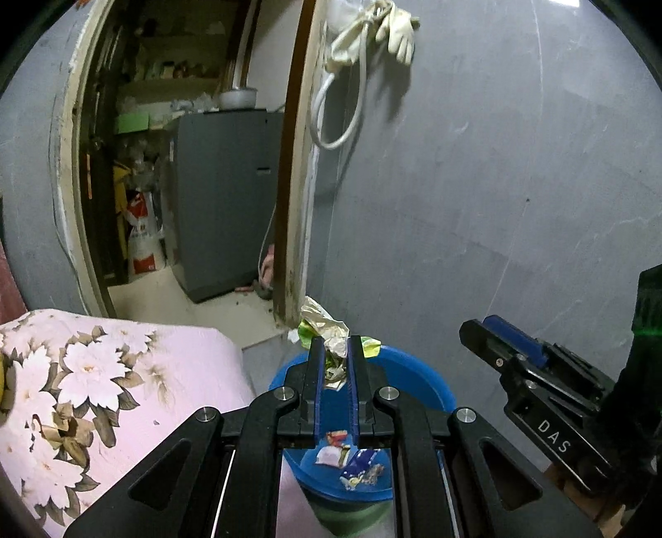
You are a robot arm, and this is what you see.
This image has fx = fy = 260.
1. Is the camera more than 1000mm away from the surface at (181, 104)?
yes
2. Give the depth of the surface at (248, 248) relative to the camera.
It's roughly 115.4cm from the lens.
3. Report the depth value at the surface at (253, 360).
Somewhere near 86.2cm.
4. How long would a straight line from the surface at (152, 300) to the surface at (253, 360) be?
About 67.7cm, straight-line.
